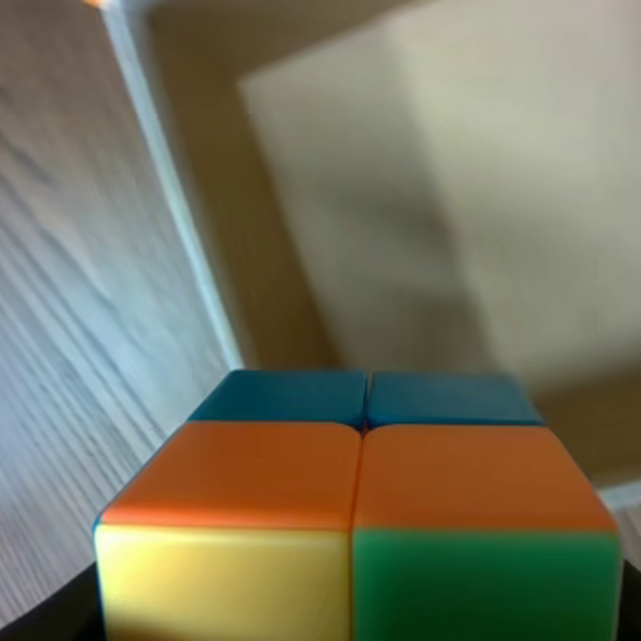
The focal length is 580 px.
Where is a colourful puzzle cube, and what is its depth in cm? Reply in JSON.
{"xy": [488, 542], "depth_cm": 5.5}
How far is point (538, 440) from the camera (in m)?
0.073
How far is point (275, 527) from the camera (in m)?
0.057
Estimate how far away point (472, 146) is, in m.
0.252
